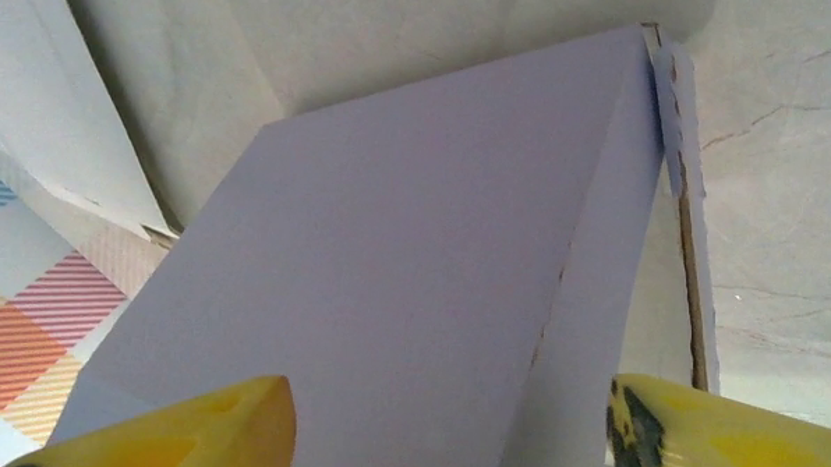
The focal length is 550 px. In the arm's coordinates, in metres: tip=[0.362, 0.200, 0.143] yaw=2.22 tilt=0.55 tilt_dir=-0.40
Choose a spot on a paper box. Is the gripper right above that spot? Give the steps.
Paper box: at (420, 265)
Spot straight below the gripper: (517, 278)
Offset right in the image ≈ -0.025 m
Offset up in the image ≈ -0.013 m, ignoring height (the point only appears above the landing spot because of the viewpoint)
Image right, in the arm's axes = (cos(yaw), sin(yaw)) = (cos(2.22), sin(2.22)) = (-0.605, 0.797)
Image up, in the arm's axes = (-sin(yaw), cos(yaw)) = (-0.797, -0.605)
Move = offset right × image right + offset up × image up = -0.025 × (-0.605, 0.797) + (-0.013) × (-0.797, -0.605) = (0.025, -0.012) m
New position = tip + move = (0.362, 0.200) + (0.025, -0.012) = (0.387, 0.188) m
Distance to move = √(0.025² + (-0.012)²) = 0.028 m
Lined up (within 0.02 m)? 0.028 ≥ 0.02, so no
